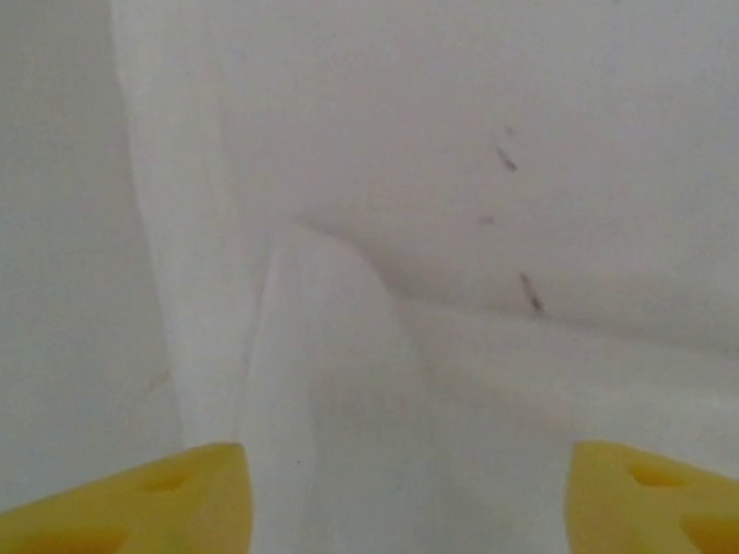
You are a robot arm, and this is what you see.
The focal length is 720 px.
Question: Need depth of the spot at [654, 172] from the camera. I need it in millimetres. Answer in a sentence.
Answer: The distance between the camera and the spot at [654, 172] comes out to 152 mm.

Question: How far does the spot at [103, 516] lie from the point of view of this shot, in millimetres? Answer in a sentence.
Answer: Relative to the camera, the spot at [103, 516] sits at a depth of 76 mm.

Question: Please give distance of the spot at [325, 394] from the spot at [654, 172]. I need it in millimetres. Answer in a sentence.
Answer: The distance separating the spot at [325, 394] and the spot at [654, 172] is roughly 88 mm.

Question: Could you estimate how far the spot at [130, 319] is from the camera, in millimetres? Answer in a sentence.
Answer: The image puts the spot at [130, 319] at a depth of 174 mm.

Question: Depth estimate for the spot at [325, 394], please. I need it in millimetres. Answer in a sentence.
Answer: In camera coordinates, the spot at [325, 394] has a depth of 167 mm.

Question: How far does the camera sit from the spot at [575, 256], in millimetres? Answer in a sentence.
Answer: The estimated depth of the spot at [575, 256] from the camera is 156 mm.

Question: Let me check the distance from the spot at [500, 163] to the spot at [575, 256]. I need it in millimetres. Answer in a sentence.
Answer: The 3D distance between the spot at [500, 163] and the spot at [575, 256] comes to 26 mm.

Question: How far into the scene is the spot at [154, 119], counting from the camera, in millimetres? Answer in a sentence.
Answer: Measured from the camera, the spot at [154, 119] is 171 mm away.

